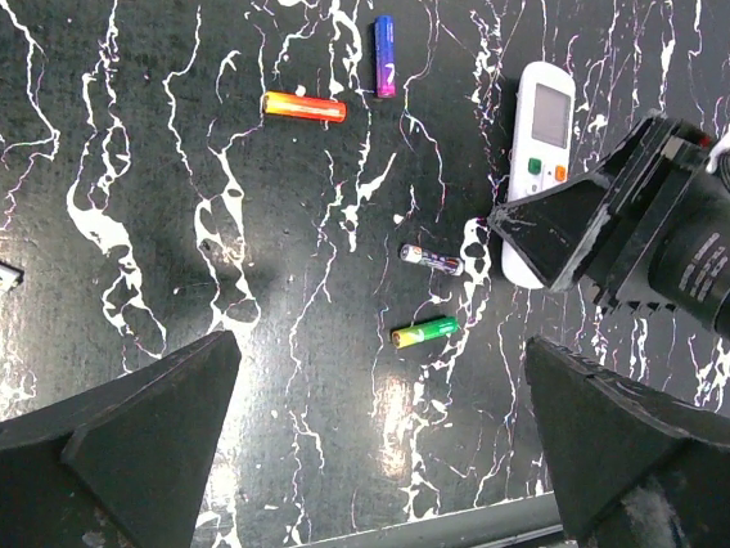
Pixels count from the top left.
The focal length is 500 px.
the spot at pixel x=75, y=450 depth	73 millimeters
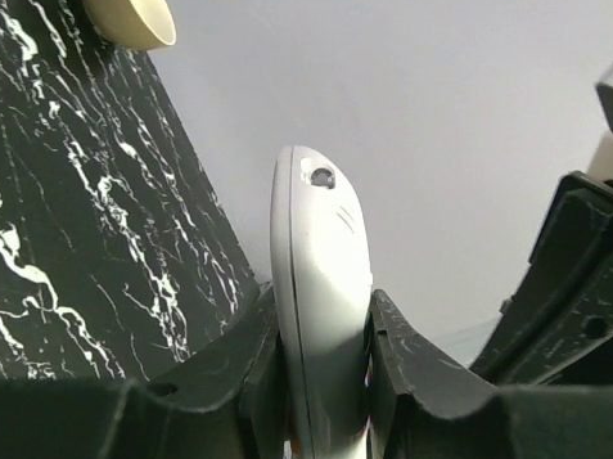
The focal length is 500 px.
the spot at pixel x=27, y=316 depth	334 millimeters
